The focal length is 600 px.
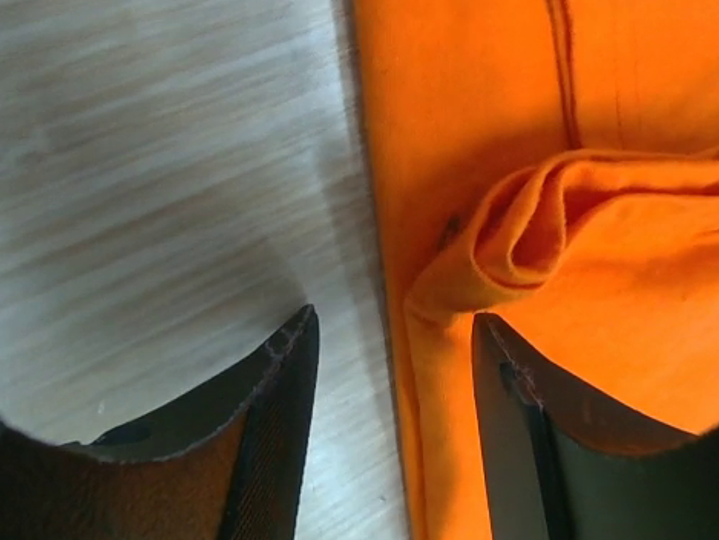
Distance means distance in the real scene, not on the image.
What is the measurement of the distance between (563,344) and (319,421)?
0.255ft

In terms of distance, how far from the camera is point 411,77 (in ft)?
0.431

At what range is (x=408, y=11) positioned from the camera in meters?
0.124

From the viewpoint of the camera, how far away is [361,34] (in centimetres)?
12.4

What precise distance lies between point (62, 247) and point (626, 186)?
13.1 centimetres

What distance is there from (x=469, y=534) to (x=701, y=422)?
0.380 ft

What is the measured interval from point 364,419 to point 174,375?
0.195 feet

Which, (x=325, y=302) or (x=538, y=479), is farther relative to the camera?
(x=325, y=302)

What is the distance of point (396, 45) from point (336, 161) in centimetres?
2.9

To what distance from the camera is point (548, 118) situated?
151mm

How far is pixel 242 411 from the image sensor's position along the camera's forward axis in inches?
3.39

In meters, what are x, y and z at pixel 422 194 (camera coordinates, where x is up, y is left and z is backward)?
(0.019, -0.015, -0.145)

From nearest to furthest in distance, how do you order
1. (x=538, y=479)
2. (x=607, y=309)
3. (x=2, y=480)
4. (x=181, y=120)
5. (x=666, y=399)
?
(x=2, y=480) < (x=538, y=479) < (x=181, y=120) < (x=607, y=309) < (x=666, y=399)

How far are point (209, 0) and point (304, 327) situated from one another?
0.068 meters

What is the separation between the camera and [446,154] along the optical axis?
143mm

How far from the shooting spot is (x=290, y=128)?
0.128 metres

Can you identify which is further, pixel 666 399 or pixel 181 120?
pixel 666 399

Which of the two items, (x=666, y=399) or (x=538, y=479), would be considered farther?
(x=666, y=399)

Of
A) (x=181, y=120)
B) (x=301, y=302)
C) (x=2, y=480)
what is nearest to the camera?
(x=2, y=480)

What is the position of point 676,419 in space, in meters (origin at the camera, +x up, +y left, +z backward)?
(-0.061, -0.128, -0.234)

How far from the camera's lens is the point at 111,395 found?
139 millimetres

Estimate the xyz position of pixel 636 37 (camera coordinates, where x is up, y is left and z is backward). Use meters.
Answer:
(0.062, -0.074, -0.152)

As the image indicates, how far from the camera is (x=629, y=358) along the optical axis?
0.199 meters
